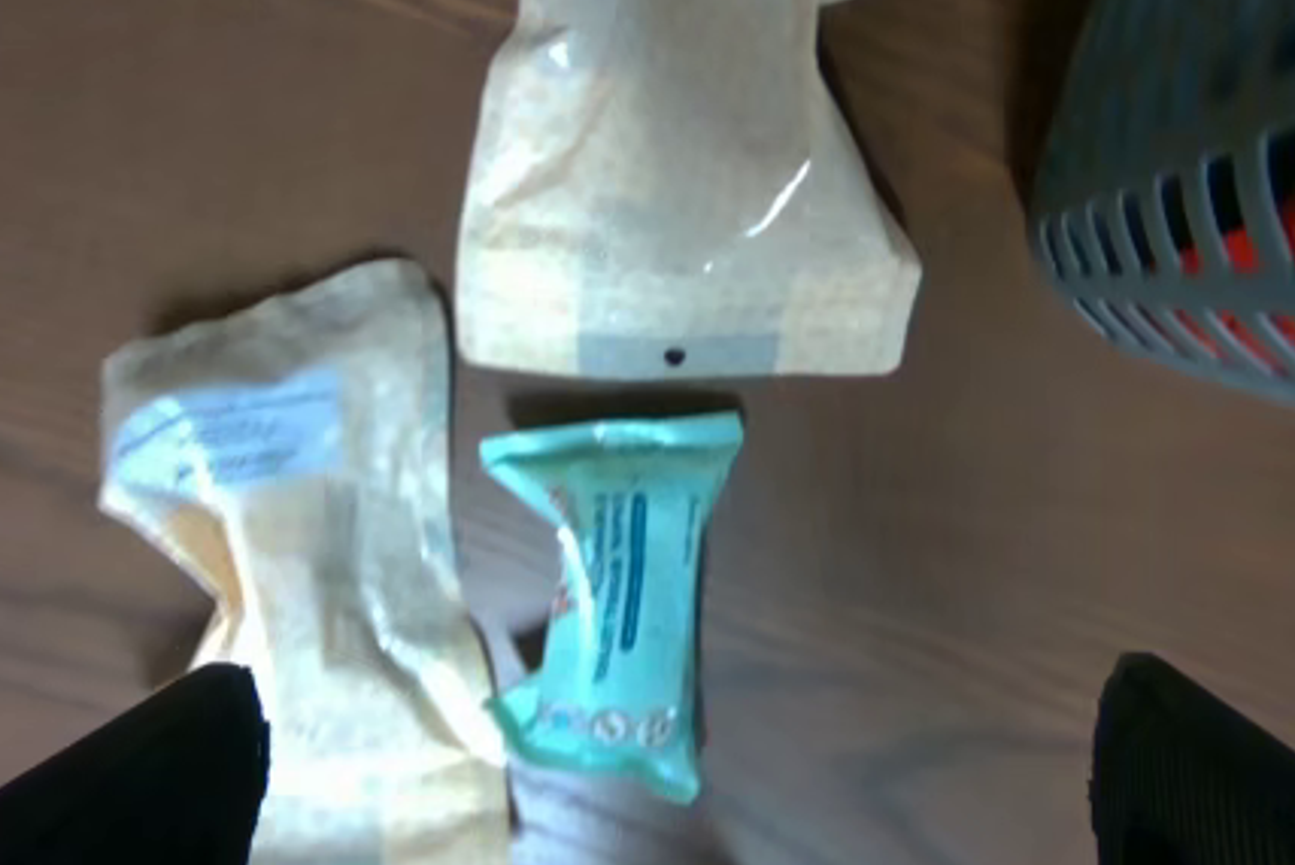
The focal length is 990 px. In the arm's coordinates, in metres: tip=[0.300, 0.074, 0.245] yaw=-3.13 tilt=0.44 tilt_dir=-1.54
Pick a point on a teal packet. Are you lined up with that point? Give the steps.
Teal packet: pixel (620, 478)
Where the gripper would land: (626, 469)
Gap right in the picture ~ -0.002 m
Gap up in the picture ~ -0.003 m
Picture right, in the arm's axes = (cos(yaw), sin(yaw)) = (cos(-3.13), sin(-3.13)) = (-1.000, -0.012)
Picture up, in the arm's axes = (-sin(yaw), cos(yaw)) = (0.012, -1.000)
Move = gap right * picture right + gap up * picture up = -0.002 * (-1.000, -0.012) + (-0.003) * (0.012, -1.000) = (0.002, 0.003) m
New position = tip + move = (0.300, 0.074) + (0.002, 0.003) = (0.302, 0.077) m
Length of the move = sqrt(0.002**2 + 0.003**2) = 0.004 m
Lined up (within 0.02 m)? 0.004 < 0.02, so yes
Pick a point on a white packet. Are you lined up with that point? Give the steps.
White packet: pixel (686, 250)
Where the gripper would land: (626, 469)
Gap right in the picture ~ 0.019 m
Gap up in the picture ~ 0.070 m
Picture right, in the arm's axes = (cos(yaw), sin(yaw)) = (cos(-3.13), sin(-3.13)) = (-1.000, -0.012)
Picture up, in the arm's axes = (-sin(yaw), cos(yaw)) = (0.012, -1.000)
Move = gap right * picture right + gap up * picture up = 0.019 * (-1.000, -0.012) + 0.070 * (0.012, -1.000) = (-0.018, -0.070) m
New position = tip + move = (0.300, 0.074) + (-0.018, -0.070) = (0.282, 0.004) m
Length of the move = sqrt((-0.018)**2 + (-0.070)**2) = 0.072 m
Lined up (within 0.02 m)? 0.072 >= 0.02, so no
